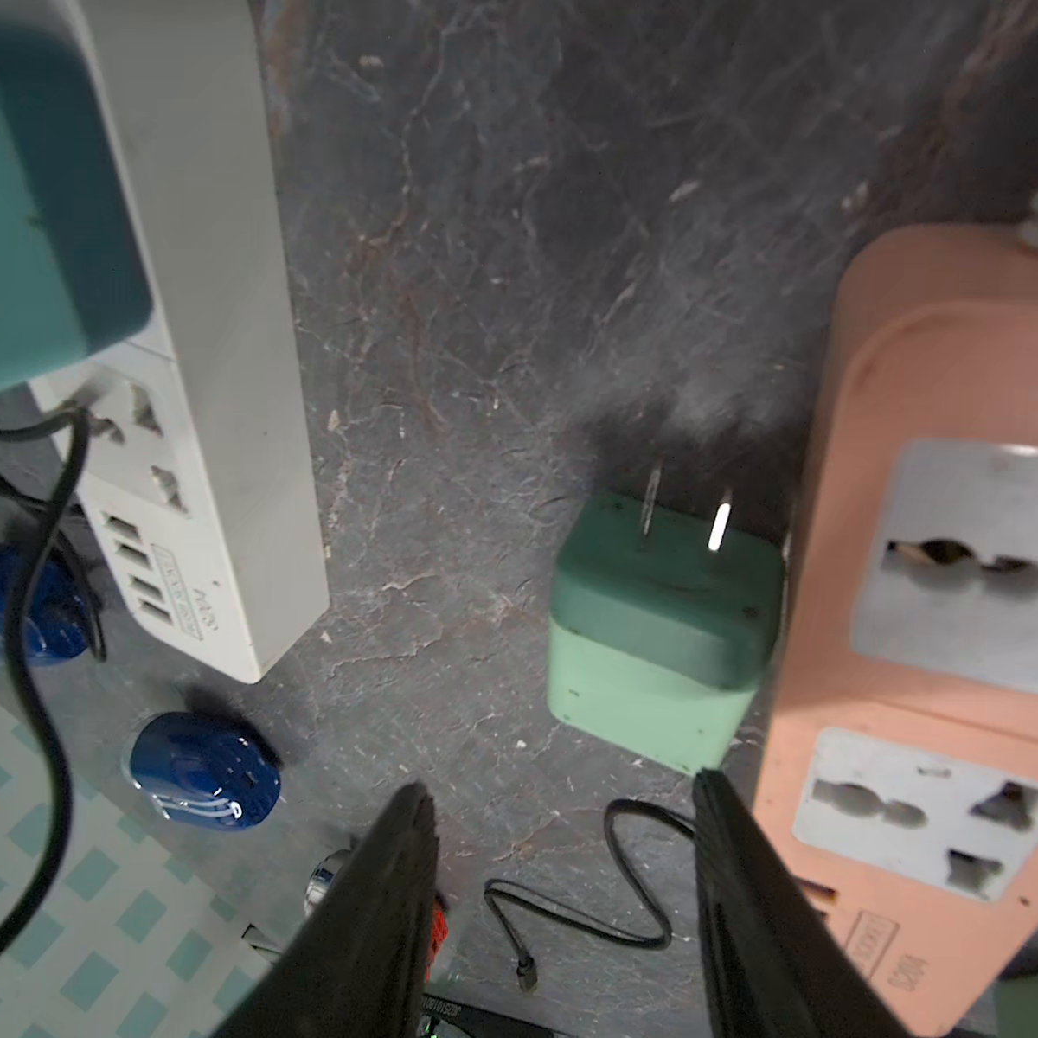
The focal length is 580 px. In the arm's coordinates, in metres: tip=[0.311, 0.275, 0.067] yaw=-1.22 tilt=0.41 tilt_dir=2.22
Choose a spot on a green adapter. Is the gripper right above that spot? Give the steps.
Green adapter: at (661, 611)
Going straight down, the gripper lands at: (617, 695)
Offset right in the image: about 0.007 m
Offset up in the image: about 0.024 m
Image right, in the arm's axes = (cos(yaw), sin(yaw)) = (cos(-1.22), sin(-1.22)) = (0.344, -0.939)
Image up, in the arm's axes = (-sin(yaw), cos(yaw)) = (0.939, 0.344)
Move = offset right * image right + offset up * image up = 0.007 * (0.344, -0.939) + 0.024 * (0.939, 0.344) = (0.025, 0.002) m
Goal = tip + move = (0.311, 0.275) + (0.025, 0.002) = (0.336, 0.277) m
Distance to move = sqrt(0.025^2 + 0.002^2) = 0.025 m
Lined up (within 0.02 m)? 0.025 >= 0.02, so no
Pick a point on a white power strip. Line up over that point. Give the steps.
White power strip: at (200, 502)
Going straight down, the gripper lands at: (617, 695)
Offset right in the image: about -0.097 m
Offset up in the image: about 0.023 m
Image right, in the arm's axes = (cos(yaw), sin(yaw)) = (cos(-1.22), sin(-1.22)) = (0.344, -0.939)
Image up, in the arm's axes = (-sin(yaw), cos(yaw)) = (0.939, 0.344)
Move = offset right * image right + offset up * image up = -0.097 * (0.344, -0.939) + 0.023 * (0.939, 0.344) = (-0.012, 0.099) m
Goal = tip + move = (0.311, 0.275) + (-0.012, 0.099) = (0.299, 0.374) m
Distance to move = sqrt((-0.012)^2 + 0.099^2) = 0.100 m
Lined up before the move (within 0.02 m)? 0.100 >= 0.02, so no
